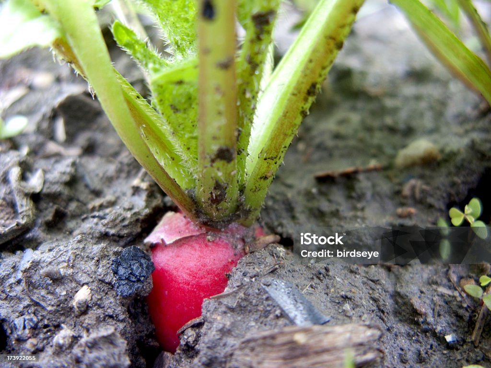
Input: Does the green seedling near (x=458, y=221) measure less than 2 cm from side to side?
Output: Yes
Input: will need to grip the small stone near (x=131, y=270), how wide is it
Output: Approx. 0.8 cm
Input: Judging by the image, how wide do you think the radish is?
Output: Approx. 2.0 cm
Input: between the blurred green leaf near (x=137, y=48) and the green seedling near (x=458, y=221) which is further from camera
Output: The green seedling
